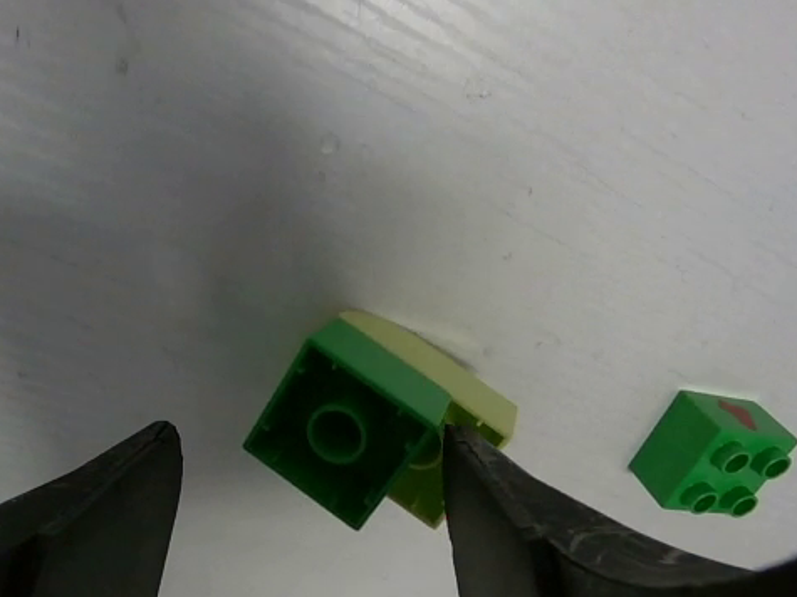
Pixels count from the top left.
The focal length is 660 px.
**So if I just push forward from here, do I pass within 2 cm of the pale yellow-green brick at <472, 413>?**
No.

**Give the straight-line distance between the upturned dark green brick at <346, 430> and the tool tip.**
Roughly 1.3 cm.

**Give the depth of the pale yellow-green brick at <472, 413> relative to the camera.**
Roughly 14.4 cm.

